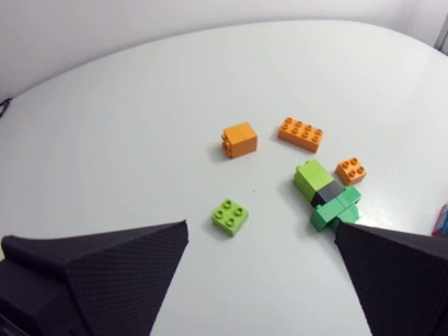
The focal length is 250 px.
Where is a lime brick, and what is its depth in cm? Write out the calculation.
Pixel: (230, 216)
Edges: (220, 229), (238, 204)
Size in the image = √((238 - 220)² + (229 - 204)²) = 31 px
Real size ≈ 3.5 cm
Distance = focal length × real size / size in the image = 250 × 3.5 / 31 = 28.2 cm
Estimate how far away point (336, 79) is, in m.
0.490
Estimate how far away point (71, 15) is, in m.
0.397
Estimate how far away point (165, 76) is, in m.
0.464
